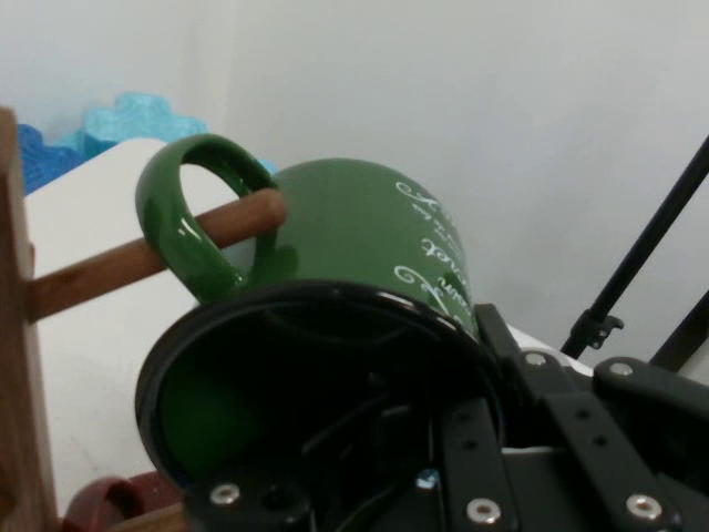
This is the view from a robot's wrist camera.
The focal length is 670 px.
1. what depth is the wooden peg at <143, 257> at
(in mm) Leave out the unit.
157
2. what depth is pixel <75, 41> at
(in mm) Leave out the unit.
724
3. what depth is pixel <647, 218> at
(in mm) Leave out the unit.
935
